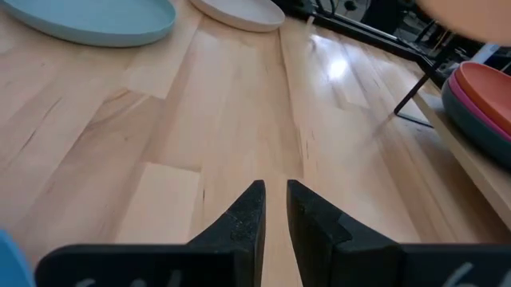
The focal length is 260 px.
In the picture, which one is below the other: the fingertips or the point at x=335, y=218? The point at x=335, y=218.
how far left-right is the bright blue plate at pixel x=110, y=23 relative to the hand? 18.2 cm to the left.
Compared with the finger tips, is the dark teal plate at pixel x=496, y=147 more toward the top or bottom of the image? Top.
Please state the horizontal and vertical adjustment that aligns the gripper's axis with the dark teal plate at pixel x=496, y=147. 23.7 cm to the right and 3.9 cm down.
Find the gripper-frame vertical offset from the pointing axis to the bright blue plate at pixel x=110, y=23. 8.4 cm up.
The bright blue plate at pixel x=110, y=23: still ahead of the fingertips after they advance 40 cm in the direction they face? No.
